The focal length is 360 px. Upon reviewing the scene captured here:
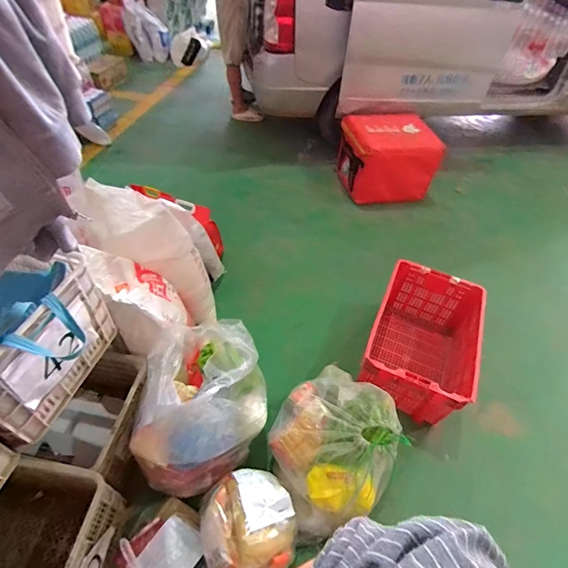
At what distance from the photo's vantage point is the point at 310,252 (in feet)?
7.017

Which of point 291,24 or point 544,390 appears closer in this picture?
point 544,390

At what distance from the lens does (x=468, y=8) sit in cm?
207.3

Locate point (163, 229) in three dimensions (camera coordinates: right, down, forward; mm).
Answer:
(-417, -188, 1257)

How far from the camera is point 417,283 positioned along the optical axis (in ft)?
5.488

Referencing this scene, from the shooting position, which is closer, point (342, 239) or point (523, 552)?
point (523, 552)

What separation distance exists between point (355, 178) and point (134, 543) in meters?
2.078

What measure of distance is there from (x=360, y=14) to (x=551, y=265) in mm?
1794

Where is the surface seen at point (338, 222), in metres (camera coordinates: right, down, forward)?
(0.348, -0.388, 2.304)

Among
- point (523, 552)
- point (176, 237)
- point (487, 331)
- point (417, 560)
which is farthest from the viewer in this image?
point (487, 331)

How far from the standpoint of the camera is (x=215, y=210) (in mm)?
2155

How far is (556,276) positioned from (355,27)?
1823 mm

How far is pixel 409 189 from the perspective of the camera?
2289 mm

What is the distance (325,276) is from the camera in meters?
2.015

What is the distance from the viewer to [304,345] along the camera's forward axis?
1661mm

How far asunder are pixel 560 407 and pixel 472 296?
2.411 ft

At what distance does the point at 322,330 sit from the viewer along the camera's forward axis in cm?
173.8

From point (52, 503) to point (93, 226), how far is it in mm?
913

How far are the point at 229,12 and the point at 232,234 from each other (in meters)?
1.530

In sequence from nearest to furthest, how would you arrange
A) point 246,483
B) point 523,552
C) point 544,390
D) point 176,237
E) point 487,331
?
point 246,483 → point 176,237 → point 523,552 → point 544,390 → point 487,331

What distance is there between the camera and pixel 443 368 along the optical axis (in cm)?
169.7

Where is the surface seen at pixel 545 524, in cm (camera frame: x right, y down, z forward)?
(107.1, 98.3, 148.7)

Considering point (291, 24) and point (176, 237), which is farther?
point (291, 24)
